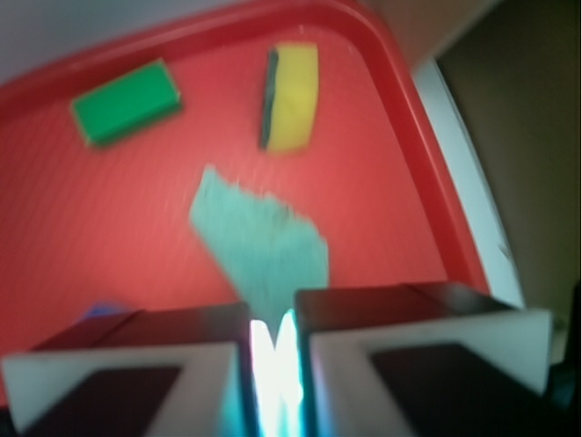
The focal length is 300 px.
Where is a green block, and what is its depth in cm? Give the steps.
Position in the image: (124, 105)
Edge pixels: (79, 127), (172, 82)
Span in the image = √((172 − 79)² + (127 − 82)²) = 103 px
Physical span ≈ 6.0 cm
Distance = focal length × physical span / span in the image = 300 × 6.0 / 103 = 17.5 cm
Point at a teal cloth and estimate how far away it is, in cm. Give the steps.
Position in the image: (269, 249)
Edge pixels: (221, 267), (294, 213)
Span in the image = √((294 − 221)² + (267 − 213)²) = 91 px
Physical span ≈ 5.5 cm
Distance = focal length × physical span / span in the image = 300 × 5.5 / 91 = 18.1 cm
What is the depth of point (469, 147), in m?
0.21
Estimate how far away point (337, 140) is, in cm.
19.5
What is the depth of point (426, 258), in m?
0.20
